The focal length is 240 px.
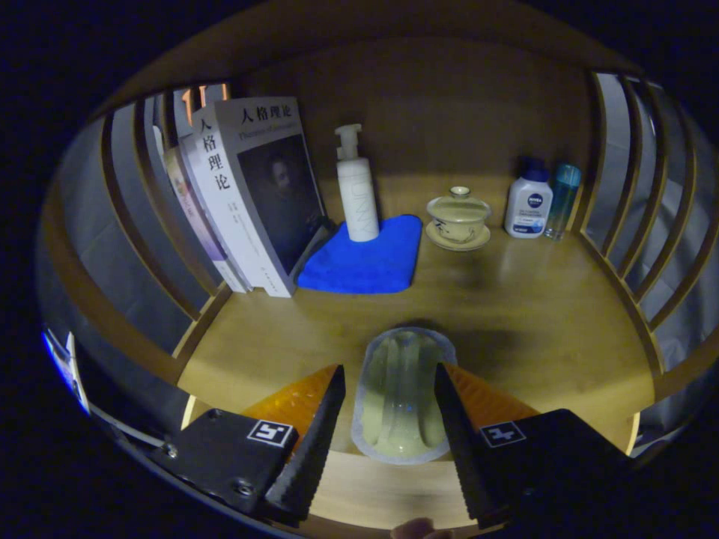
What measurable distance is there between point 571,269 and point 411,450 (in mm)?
299

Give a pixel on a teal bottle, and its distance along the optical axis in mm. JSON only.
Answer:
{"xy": [563, 198], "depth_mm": 225}

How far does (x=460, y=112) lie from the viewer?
218 mm

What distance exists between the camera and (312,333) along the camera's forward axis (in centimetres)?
23.2

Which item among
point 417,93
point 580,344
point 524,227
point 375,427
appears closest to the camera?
point 375,427

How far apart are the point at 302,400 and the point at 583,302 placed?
287mm

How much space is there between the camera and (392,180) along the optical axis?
1.034ft

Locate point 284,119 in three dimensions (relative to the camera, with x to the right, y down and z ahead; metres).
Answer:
(-0.100, -0.208, 0.228)

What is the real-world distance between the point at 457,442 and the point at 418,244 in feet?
0.886

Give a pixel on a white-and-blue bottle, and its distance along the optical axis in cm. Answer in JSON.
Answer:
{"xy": [529, 202], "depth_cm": 24.6}

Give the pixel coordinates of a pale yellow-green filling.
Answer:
(400,397)

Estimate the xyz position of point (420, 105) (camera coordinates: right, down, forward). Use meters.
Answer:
(0.065, -0.236, 0.225)

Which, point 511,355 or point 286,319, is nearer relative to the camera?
point 511,355

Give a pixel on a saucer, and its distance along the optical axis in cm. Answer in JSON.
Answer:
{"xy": [459, 247], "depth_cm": 27.8}

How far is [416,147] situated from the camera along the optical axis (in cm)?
27.0

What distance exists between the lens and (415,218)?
13.65 inches

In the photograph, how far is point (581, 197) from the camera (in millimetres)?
229

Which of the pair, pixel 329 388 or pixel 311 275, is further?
pixel 311 275

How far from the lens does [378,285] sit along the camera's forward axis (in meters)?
0.259

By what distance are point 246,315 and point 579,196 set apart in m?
0.509

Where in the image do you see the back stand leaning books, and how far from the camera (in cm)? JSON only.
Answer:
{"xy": [253, 195], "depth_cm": 20.9}

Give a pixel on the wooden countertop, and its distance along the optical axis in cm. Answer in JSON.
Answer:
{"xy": [546, 314], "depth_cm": 18.5}

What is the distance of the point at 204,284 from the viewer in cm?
26.9
